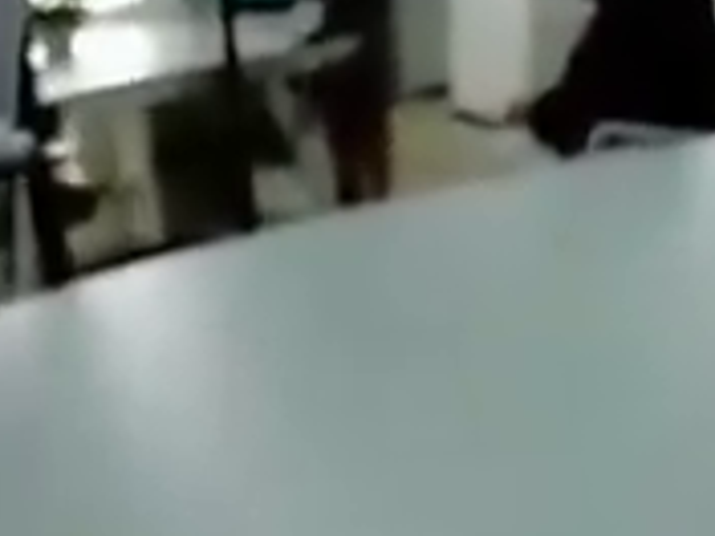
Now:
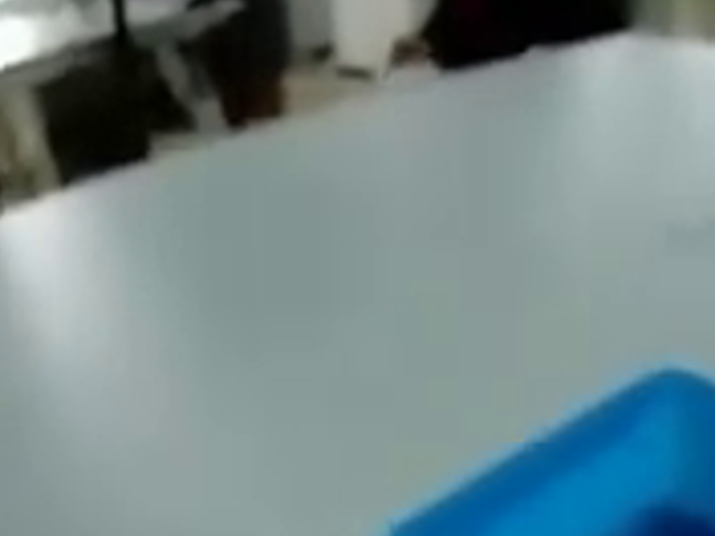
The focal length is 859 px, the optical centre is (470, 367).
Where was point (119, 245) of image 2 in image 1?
[206, 330]
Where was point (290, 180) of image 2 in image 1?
[381, 273]
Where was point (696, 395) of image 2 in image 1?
out of view
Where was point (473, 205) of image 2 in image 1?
[556, 343]
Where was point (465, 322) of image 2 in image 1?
[527, 498]
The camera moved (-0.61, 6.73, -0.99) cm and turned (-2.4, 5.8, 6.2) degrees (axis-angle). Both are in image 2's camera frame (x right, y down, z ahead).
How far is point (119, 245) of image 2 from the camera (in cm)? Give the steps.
Match in image 1: (206, 330)
Lens distortion: too large to triangulate
Depth by eye ≈ 55.3 cm
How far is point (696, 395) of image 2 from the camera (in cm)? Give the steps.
Match in image 1: out of view, so can't triangulate
Depth by eye ≈ 26.7 cm
